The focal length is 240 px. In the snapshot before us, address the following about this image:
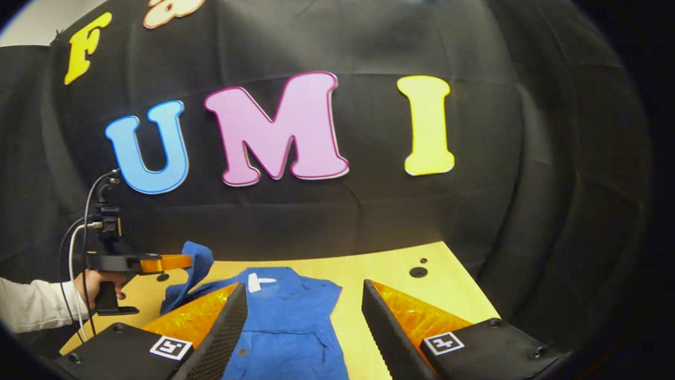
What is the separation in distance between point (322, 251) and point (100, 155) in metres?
0.910

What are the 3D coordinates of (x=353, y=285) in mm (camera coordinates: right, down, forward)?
(53, 308, 633)

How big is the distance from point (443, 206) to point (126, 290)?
1157mm

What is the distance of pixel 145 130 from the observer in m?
0.533

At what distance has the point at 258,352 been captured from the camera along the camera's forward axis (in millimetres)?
376

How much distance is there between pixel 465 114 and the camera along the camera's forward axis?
624 millimetres

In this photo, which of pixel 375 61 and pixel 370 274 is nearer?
pixel 375 61

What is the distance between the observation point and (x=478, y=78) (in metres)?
0.585

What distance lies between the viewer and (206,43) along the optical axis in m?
0.478

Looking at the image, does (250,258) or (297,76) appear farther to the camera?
(250,258)

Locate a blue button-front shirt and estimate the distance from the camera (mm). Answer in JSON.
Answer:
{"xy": [286, 350], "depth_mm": 389}

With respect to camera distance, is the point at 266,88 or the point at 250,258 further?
the point at 250,258

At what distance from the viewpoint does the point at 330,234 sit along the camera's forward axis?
0.736 meters

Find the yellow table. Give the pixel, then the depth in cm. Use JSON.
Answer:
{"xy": [448, 291], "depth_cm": 55.2}

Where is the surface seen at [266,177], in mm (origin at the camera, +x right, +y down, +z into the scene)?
(-198, -39, 643)

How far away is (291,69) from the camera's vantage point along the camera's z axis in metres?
0.540

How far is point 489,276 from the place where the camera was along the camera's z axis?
0.837 meters

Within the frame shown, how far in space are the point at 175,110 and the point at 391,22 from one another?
69.7 cm

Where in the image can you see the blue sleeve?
(194, 269)

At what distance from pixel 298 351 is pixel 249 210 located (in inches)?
18.73
